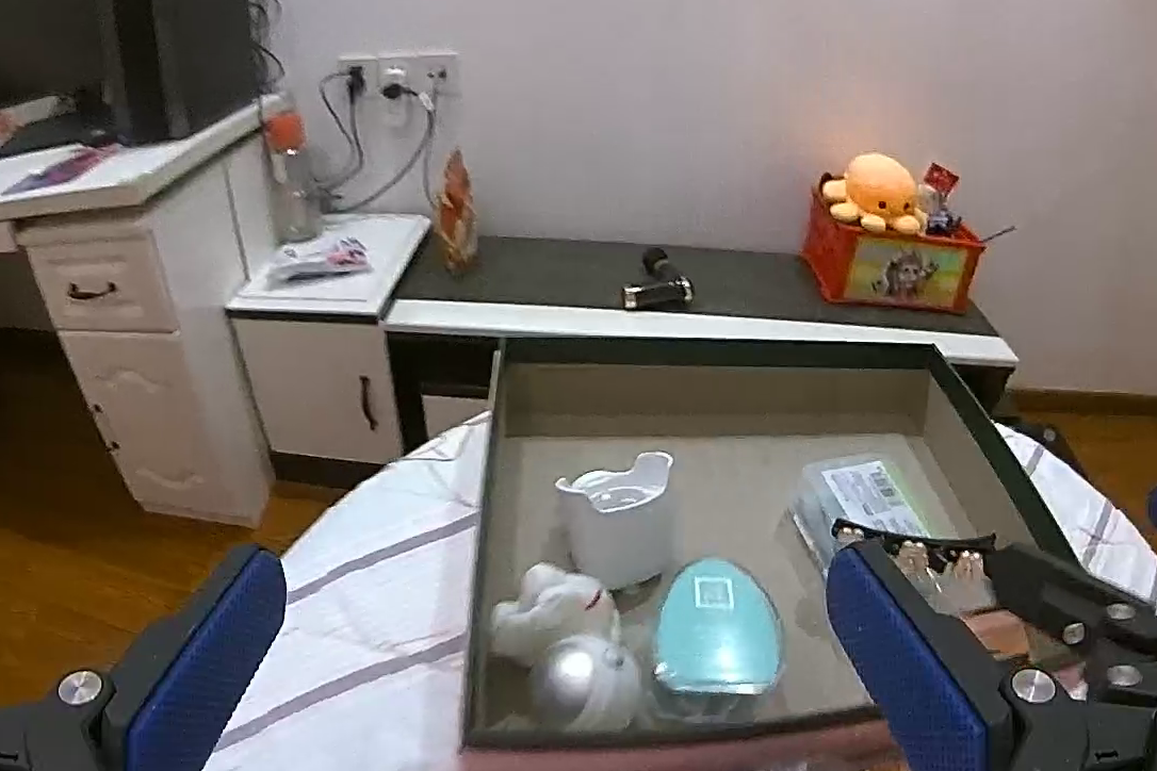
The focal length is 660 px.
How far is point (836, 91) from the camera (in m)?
1.140
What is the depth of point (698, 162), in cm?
124.9
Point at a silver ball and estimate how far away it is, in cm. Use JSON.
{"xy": [582, 679], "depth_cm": 21.2}
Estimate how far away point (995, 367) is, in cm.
103.0
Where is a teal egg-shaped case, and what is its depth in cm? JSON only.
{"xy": [710, 632], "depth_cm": 23.7}
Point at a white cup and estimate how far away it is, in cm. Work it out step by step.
Location: (616, 520)
Opposite edges: (559, 521), (672, 521)
Size in pixels = 672 - 559 = 113 px
True size ≈ 5.0 cm
Distance from the camera = focal length × true size / size in pixels = 660 × 5.0 / 113 = 29.2 cm
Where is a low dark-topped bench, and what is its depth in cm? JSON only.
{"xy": [747, 283], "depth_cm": 120.9}
